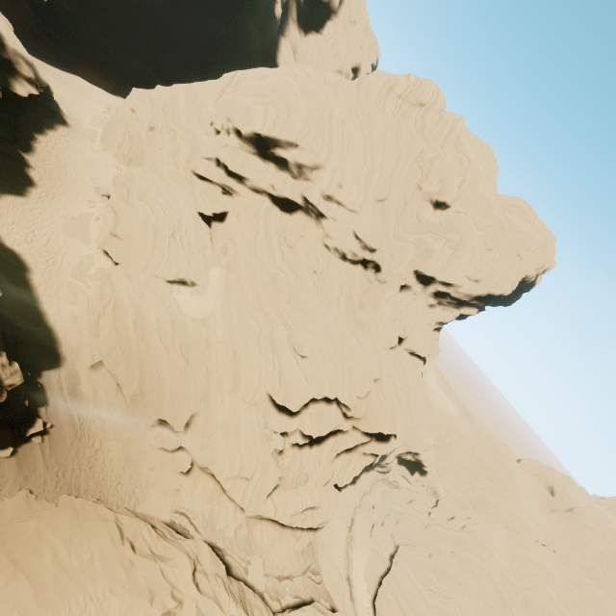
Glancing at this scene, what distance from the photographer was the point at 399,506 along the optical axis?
50.2 meters

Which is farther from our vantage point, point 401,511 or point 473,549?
point 401,511

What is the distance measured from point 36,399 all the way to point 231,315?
15.0 m

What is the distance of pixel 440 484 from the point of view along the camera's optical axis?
236ft

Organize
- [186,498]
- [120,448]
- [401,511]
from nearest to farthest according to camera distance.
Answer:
[120,448] < [186,498] < [401,511]

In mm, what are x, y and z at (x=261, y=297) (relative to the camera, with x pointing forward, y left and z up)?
(31797, 4819, 1043)

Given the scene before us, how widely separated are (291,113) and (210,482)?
3534 centimetres

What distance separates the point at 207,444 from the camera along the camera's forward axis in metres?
24.9

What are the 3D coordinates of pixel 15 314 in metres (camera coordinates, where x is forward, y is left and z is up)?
(20.31, 19.27, -0.41)

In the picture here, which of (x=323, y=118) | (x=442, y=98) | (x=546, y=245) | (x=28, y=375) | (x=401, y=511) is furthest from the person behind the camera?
(x=401, y=511)

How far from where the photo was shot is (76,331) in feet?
73.9

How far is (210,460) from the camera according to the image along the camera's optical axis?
24.7 m

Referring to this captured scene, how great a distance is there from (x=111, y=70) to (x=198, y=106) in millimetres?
31046

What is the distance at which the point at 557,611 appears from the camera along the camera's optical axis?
54.6 m

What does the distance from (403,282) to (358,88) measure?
2492cm

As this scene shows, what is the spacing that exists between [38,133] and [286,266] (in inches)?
1077

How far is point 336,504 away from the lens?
3516cm

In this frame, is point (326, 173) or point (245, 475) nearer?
point (245, 475)

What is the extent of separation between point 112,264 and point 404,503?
54.9 metres

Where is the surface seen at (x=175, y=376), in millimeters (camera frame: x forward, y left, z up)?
(23625, 10151, -5279)

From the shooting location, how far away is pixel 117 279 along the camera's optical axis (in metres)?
25.2

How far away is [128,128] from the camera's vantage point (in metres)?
35.6

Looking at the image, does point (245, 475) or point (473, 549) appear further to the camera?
point (473, 549)
